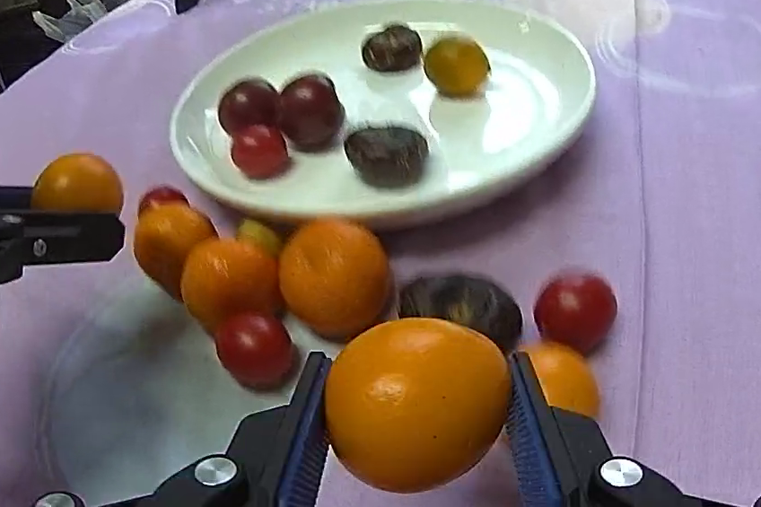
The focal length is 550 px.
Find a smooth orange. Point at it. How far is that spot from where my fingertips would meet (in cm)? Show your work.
Where the fingertips would meet: at (425, 380), depth ≈ 12.9 cm
Smooth orange: at (415, 400), depth ≈ 9.8 cm
Ahead = object depth - fingertip depth = 9.8 - 12.9 = -3.1 cm
Right of the fingertips ≈ -0.2 cm
Down from the fingertips ≈ -0.5 cm
Distance = √(ahead² + right² + down²) = √((-3.1)² + (-0.2)² + (-0.5)²) = 3.1 cm
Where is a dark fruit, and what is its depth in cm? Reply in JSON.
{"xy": [249, 104], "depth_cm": 30.7}
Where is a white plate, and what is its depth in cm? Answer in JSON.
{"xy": [494, 141], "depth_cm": 30.8}
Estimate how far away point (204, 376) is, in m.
0.22
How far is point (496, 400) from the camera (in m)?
0.10
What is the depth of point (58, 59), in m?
0.52
